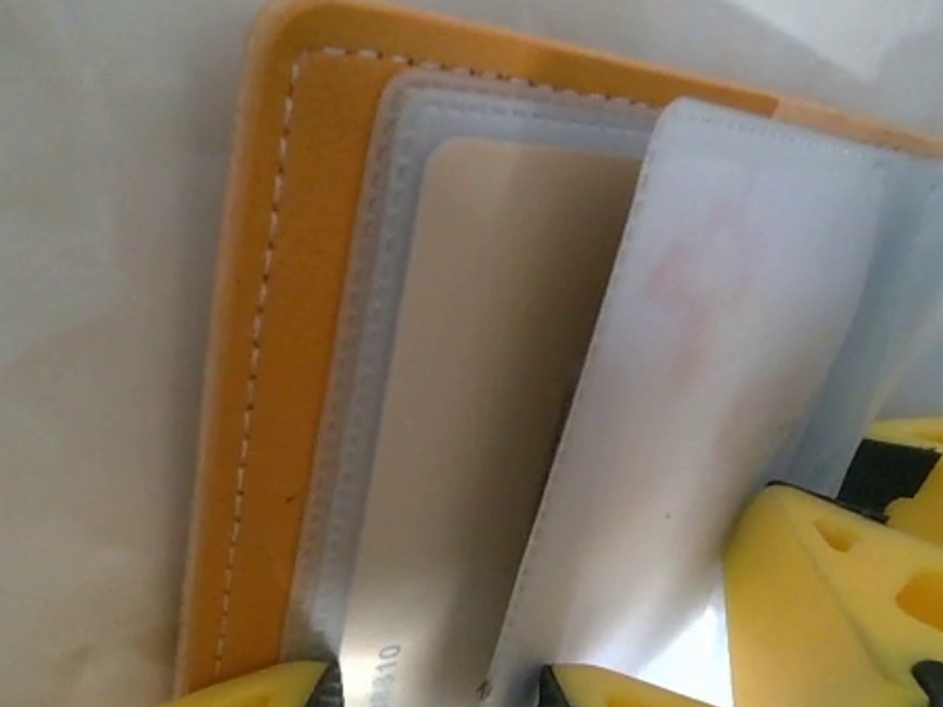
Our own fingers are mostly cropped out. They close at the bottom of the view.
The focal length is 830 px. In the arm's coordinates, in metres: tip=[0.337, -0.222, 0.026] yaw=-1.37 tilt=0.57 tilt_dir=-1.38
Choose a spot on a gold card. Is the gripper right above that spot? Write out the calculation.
Gold card: pixel (479, 415)
Going straight down, the gripper lands at: (412, 666)
Error right in the picture ≈ 0.008 m
Error up in the picture ≈ 0.032 m
Picture right, in the arm's axes = (cos(yaw), sin(yaw)) = (cos(-1.37), sin(-1.37)) = (0.199, -0.980)
Picture up, in the arm's axes = (-sin(yaw), cos(yaw)) = (0.980, 0.199)
Move = error right × picture right + error up × picture up = 0.008 × (0.199, -0.980) + 0.032 × (0.980, 0.199) = (0.033, -0.001) m
Goal = tip + move = (0.337, -0.222) + (0.033, -0.001) = (0.370, -0.223) m
Length of the move = √(0.033² + (-0.001)²) = 0.033 m
Lined up (within 0.02 m)? 0.033 ≥ 0.02, so no
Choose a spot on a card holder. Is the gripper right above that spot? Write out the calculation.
Card holder: pixel (266, 375)
Going straight down, the gripper lands at: (412, 666)
Error right in the picture ≈ -0.015 m
Error up in the picture ≈ 0.042 m
Picture right, in the arm's axes = (cos(yaw), sin(yaw)) = (cos(-1.37), sin(-1.37)) = (0.199, -0.980)
Picture up, in the arm's axes = (-sin(yaw), cos(yaw)) = (0.980, 0.199)
Move = error right × picture right + error up × picture up = -0.015 × (0.199, -0.980) + 0.042 × (0.980, 0.199) = (0.038, 0.023) m
Goal = tip + move = (0.337, -0.222) + (0.038, 0.023) = (0.375, -0.199) m
Length of the move = √(0.038² + 0.023²) = 0.044 m
Lined up (within 0.02 m)? 0.044 ≥ 0.02, so no
